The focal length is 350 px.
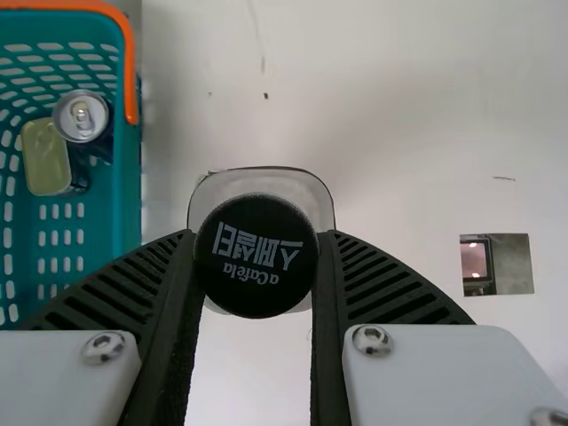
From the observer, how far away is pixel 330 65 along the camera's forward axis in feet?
1.200

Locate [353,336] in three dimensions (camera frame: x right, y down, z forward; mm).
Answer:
(14, 26, 69)

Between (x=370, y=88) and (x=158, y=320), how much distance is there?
34.2 centimetres

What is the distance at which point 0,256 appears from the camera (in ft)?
1.420

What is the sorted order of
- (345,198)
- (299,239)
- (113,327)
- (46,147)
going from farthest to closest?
1. (46,147)
2. (345,198)
3. (299,239)
4. (113,327)

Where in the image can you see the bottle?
[267, 179]

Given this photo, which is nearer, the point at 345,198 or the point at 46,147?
the point at 345,198

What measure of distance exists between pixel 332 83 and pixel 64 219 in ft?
1.330

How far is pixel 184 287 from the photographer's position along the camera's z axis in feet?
0.310

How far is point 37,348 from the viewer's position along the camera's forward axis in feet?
0.215

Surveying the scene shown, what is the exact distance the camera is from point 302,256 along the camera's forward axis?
0.109m

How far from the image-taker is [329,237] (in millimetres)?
120

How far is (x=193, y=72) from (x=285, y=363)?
0.308m

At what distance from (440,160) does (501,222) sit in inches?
3.45

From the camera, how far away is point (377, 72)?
36.6cm

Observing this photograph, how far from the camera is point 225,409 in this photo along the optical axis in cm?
32.2

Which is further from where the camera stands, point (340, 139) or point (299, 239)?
point (340, 139)

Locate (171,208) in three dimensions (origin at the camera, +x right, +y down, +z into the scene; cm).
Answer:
(-11.2, 0.1, 34.5)
